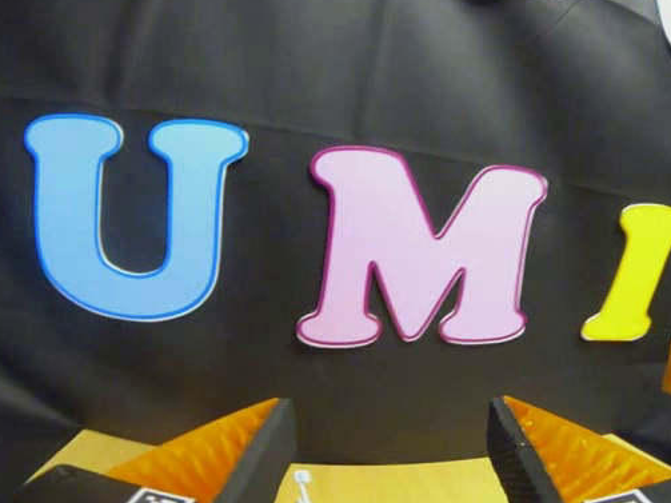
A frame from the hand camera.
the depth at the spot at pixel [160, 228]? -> 543 millimetres
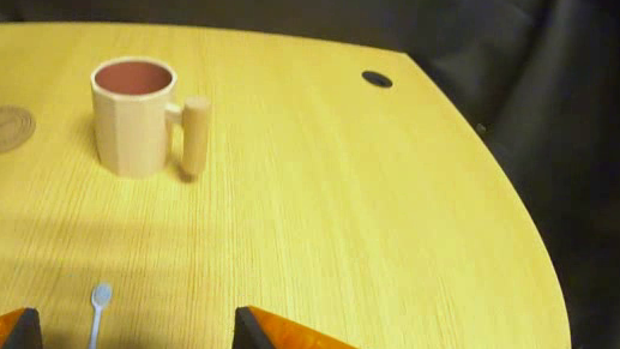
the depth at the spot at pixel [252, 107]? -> 475 millimetres
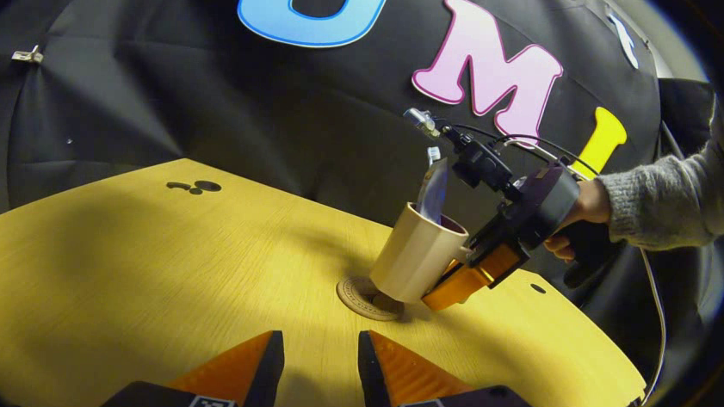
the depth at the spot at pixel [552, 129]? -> 556 millimetres
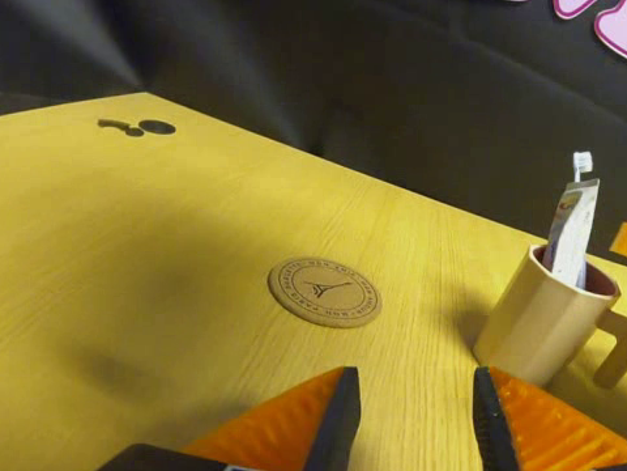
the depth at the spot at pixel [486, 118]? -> 515 millimetres
